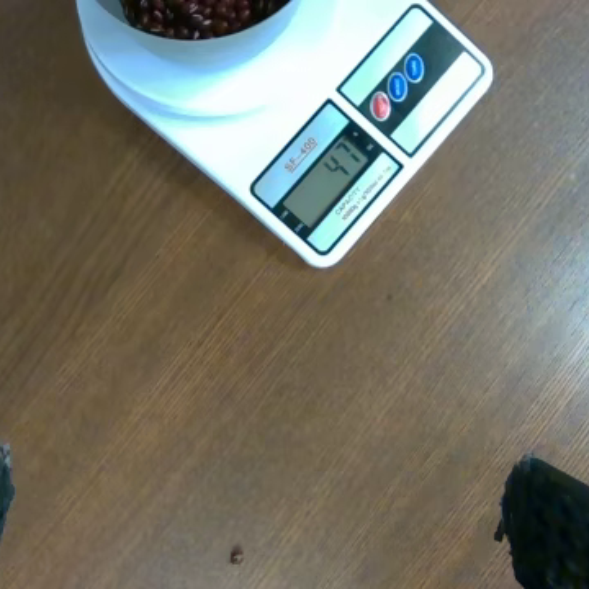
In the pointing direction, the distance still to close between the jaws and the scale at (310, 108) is 0.23m.
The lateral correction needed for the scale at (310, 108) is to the right.
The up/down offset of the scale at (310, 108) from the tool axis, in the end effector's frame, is 0.04m up.
